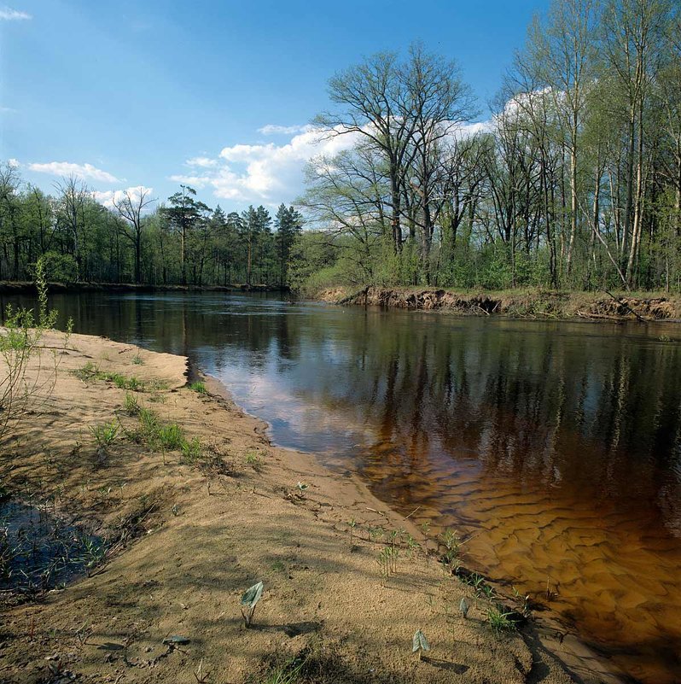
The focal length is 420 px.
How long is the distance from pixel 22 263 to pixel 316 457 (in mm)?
69746

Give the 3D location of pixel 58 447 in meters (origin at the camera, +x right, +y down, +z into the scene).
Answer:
(-2.80, 1.04, 4.15)

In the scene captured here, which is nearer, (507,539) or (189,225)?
(507,539)

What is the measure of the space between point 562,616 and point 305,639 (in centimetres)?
197

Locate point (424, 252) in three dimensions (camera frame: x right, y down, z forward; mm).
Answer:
(6958, -7418, 34562)

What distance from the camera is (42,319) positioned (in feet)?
18.3

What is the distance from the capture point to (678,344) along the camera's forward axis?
50.3 feet

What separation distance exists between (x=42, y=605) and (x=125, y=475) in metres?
1.73

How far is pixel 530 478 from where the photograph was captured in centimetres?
528

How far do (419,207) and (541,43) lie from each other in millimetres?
14216

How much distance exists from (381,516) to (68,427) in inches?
139

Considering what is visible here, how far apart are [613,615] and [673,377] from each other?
33.6ft

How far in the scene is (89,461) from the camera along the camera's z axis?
13.2 ft

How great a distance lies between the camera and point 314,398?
8.80 meters

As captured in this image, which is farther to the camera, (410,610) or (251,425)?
(251,425)

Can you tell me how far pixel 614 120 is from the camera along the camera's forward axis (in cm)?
2308

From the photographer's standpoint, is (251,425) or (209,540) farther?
(251,425)

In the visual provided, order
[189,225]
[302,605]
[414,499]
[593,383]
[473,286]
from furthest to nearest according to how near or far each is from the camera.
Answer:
[189,225] > [473,286] > [593,383] > [414,499] > [302,605]

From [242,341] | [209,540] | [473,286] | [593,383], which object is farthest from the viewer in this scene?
[473,286]

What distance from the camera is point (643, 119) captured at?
22641 millimetres

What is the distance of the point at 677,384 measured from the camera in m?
10.0

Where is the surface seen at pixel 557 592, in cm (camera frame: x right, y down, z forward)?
(166, 191, 319)

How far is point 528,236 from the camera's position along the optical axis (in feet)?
123
